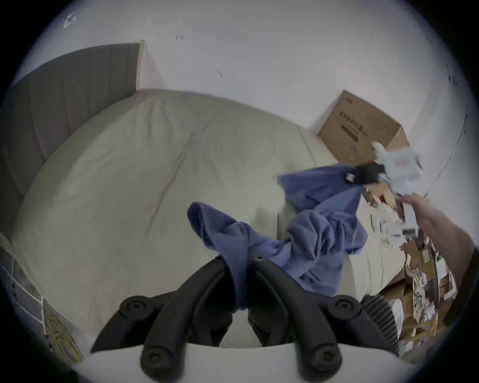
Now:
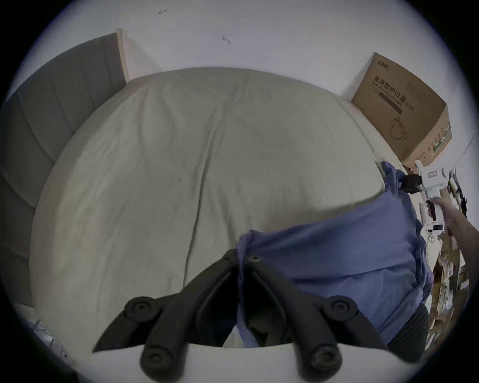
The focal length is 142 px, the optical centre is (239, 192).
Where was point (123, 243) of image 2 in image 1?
[130, 179]
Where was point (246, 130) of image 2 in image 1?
[215, 140]
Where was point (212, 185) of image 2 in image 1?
[188, 161]
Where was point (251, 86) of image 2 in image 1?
[229, 114]
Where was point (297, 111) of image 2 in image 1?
[256, 134]
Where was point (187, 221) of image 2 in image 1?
[171, 173]
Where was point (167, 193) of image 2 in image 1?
[163, 160]
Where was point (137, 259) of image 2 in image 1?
[137, 187]
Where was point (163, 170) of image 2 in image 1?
[163, 150]
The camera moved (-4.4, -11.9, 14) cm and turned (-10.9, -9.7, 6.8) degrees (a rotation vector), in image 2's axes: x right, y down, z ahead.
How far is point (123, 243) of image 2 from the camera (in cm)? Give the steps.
In image 1: (130, 179)
Lens distortion: too large to triangulate
Estimated depth: about 13.5 cm
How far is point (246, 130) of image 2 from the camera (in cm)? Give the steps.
In image 1: (215, 140)
Lens distortion: small
Corrected for the turn = (215, 140) rotated by (10.9, 9.7, -6.8) degrees = (230, 110)
Disparity in y = 110 - 130 = -20 px
Pixels from centre = 110 - 192 = -82 px
Depth = (focal length * move down - pixels from centre * move ahead) / disparity = (142 * (-11.9) - (-82) * 14) / (-20) = (-1689.8 - (-1148)) / (-20) = -541.8 / (-20) = 27.1 cm
